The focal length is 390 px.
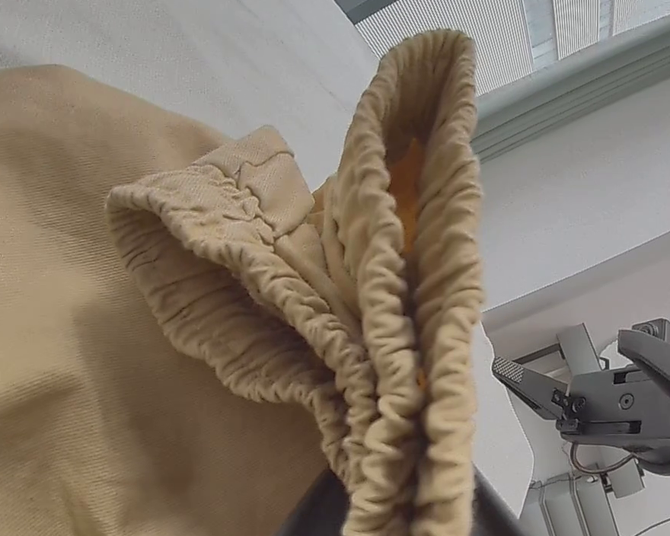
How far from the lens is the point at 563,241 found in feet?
5.799

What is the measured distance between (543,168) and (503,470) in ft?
5.572

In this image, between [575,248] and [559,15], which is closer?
[559,15]

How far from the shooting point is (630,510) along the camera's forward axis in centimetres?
168.9

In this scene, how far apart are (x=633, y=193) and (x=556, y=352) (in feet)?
3.502

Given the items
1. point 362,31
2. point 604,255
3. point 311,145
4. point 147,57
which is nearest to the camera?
point 147,57

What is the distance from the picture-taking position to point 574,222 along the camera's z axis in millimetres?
1745

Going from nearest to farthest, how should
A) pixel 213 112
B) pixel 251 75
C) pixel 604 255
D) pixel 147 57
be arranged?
pixel 147 57 → pixel 213 112 → pixel 251 75 → pixel 604 255

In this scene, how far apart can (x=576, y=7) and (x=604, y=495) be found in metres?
2.441

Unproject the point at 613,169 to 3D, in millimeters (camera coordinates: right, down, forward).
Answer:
(1404, -492, 1660)

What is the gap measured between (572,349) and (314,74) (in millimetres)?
2100

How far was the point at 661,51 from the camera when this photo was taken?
1.348 meters

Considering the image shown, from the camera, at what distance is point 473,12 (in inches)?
49.44

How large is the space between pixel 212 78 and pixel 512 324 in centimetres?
248.2

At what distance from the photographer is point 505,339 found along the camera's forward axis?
7.903ft

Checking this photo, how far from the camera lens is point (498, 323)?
2.290m

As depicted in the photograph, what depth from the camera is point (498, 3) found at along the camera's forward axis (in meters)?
1.227

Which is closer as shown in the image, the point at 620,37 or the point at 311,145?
the point at 311,145

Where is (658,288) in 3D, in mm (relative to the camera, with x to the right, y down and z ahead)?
(2041, 161, 2005)

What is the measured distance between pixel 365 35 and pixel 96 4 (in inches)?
51.00

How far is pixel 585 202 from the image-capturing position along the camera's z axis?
1726mm

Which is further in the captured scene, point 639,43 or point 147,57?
point 639,43

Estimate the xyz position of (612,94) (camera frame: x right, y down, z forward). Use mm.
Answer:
(1409, -888, 1603)
